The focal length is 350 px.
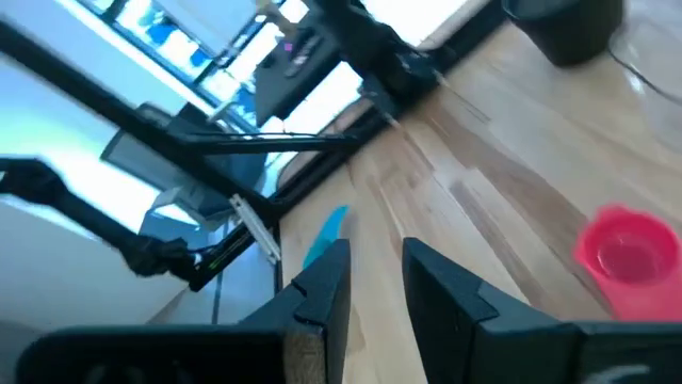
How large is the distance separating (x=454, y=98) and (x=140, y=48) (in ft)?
11.29

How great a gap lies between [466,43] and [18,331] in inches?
161.35

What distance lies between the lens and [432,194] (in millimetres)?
473

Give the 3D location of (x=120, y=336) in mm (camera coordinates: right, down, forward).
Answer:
(-22, 14, 34)

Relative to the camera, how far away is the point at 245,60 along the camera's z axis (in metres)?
2.96

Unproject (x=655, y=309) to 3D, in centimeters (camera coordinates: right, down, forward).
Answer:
(21.3, 8.1, 23.6)

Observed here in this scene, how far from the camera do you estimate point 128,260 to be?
0.71 m

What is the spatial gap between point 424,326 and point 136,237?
779 millimetres

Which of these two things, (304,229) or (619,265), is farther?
(304,229)

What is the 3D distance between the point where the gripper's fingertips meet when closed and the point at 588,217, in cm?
30.2

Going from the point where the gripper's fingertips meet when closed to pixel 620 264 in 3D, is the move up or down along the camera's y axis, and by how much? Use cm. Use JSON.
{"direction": "down", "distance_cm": 3.9}

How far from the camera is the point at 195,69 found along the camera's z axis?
310.9 centimetres

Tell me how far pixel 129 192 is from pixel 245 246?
2.69 meters

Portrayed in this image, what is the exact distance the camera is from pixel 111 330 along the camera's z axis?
0.03 metres

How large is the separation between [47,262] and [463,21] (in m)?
3.50

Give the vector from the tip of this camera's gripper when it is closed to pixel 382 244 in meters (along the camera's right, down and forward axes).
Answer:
(0.038, 0.054, 0.375)

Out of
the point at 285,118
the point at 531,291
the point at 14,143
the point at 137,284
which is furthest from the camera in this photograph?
the point at 137,284

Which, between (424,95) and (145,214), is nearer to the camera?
(424,95)

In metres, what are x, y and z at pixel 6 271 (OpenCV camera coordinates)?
(-2.687, 0.621, 2.701)

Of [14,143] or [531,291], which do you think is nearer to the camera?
[531,291]

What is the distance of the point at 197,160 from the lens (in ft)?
2.02

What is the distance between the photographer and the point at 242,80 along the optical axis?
3.08 metres

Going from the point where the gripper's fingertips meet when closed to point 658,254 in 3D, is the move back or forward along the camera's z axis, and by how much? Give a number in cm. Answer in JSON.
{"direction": "forward", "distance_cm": 15.0}

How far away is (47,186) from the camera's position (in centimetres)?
63.7

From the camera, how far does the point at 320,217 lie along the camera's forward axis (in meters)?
0.63

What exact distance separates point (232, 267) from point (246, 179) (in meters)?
0.21

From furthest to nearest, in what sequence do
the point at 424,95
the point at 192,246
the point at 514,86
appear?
the point at 192,246 > the point at 424,95 > the point at 514,86
